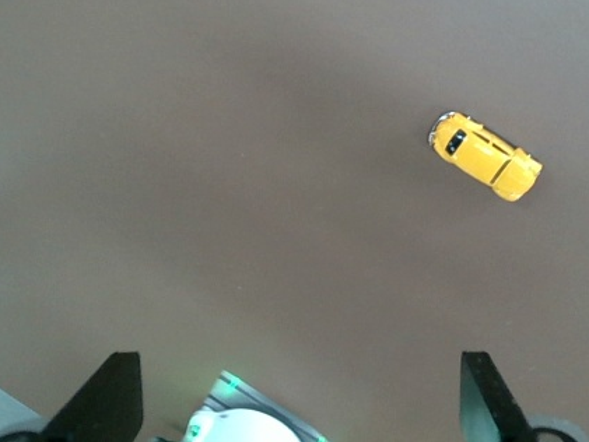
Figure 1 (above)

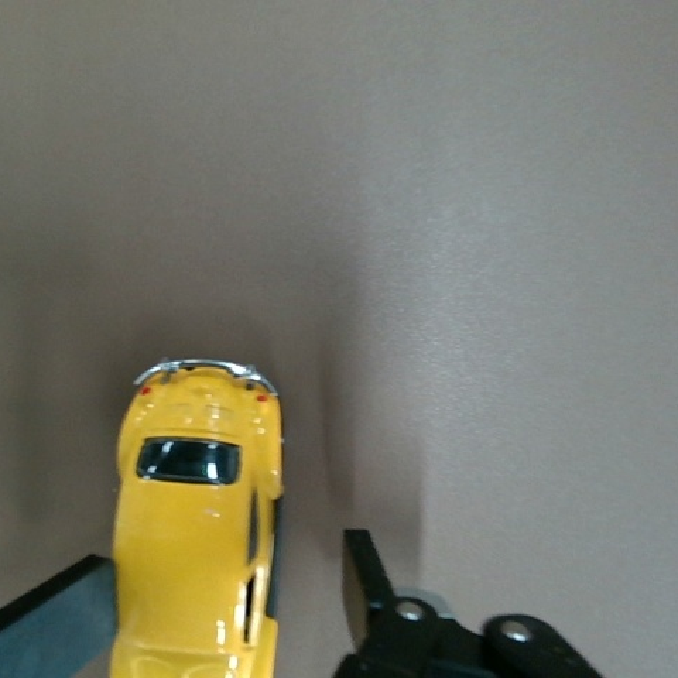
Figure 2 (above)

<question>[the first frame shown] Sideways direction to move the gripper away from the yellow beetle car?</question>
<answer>left</answer>
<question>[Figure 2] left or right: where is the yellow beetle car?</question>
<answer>left</answer>
